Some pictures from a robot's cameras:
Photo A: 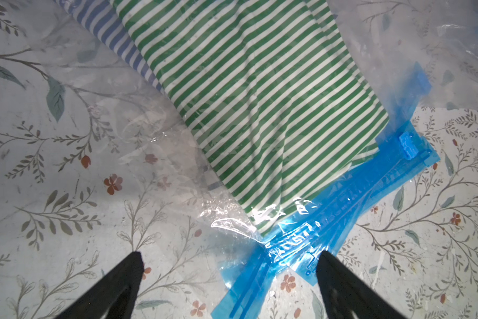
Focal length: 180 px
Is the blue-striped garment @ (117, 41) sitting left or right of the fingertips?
left
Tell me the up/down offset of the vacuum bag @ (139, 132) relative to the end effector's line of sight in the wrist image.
30 millimetres up
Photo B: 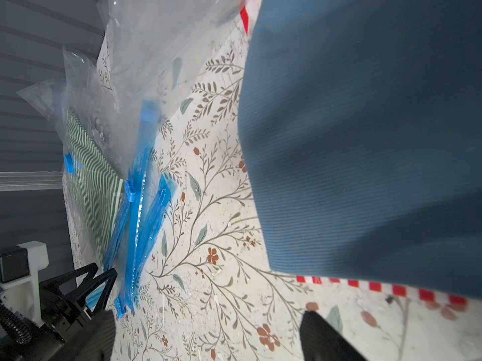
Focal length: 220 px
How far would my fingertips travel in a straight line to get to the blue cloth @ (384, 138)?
103 millimetres
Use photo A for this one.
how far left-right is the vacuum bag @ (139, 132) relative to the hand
88 millimetres left
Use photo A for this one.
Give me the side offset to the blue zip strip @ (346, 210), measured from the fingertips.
122 millimetres right
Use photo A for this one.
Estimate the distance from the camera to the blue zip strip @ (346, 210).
184 millimetres
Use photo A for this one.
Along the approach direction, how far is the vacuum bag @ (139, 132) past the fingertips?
106 millimetres
